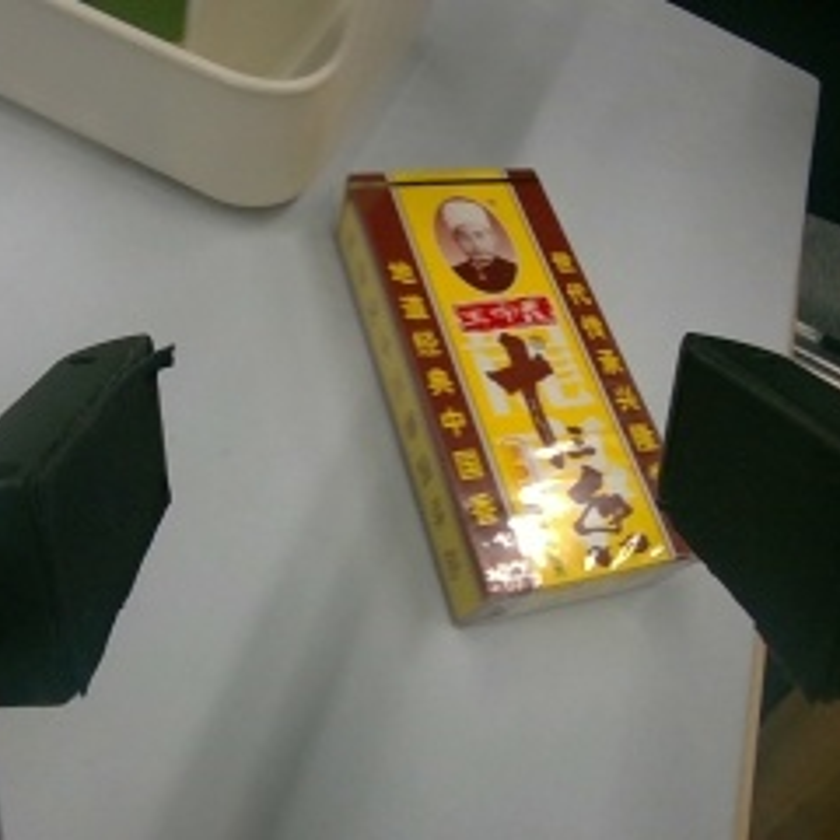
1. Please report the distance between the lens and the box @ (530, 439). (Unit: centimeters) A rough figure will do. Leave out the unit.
18
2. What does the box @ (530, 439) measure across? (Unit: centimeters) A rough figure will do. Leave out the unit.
6
